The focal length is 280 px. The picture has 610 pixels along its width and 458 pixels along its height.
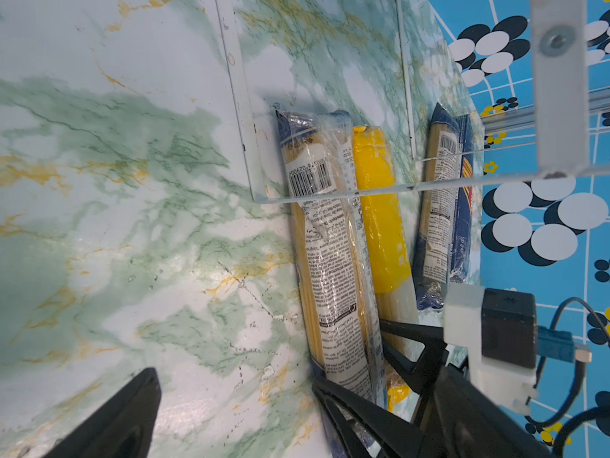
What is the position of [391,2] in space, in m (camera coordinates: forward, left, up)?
(0.353, -0.109, 0.268)

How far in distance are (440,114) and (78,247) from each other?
0.47 meters

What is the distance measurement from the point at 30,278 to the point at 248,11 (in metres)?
0.19

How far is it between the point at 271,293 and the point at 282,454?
4.54 inches

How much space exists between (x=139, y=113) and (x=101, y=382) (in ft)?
0.41

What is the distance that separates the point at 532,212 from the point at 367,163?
64.7cm

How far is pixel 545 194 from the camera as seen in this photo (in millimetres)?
680

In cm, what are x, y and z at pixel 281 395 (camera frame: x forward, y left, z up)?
(21.8, 1.7, -11.7)

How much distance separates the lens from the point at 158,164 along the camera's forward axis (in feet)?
0.49

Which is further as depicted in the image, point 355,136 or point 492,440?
point 355,136

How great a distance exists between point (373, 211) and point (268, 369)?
0.15 m

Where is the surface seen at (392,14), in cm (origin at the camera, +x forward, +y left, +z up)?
(35.3, -11.0, 25.3)

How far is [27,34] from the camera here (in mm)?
110

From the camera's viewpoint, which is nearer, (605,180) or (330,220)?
(330,220)

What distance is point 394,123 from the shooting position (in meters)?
0.36

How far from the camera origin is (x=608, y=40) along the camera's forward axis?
52.0 centimetres

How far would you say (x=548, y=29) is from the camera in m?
0.09

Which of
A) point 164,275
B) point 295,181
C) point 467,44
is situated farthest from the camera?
point 467,44

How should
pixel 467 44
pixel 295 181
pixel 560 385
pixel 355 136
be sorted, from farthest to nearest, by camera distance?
pixel 560 385 → pixel 467 44 → pixel 355 136 → pixel 295 181

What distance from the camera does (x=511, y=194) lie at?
72.4 cm

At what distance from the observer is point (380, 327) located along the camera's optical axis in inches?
10.84

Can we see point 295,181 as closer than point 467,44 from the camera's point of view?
Yes

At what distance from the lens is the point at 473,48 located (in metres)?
0.58
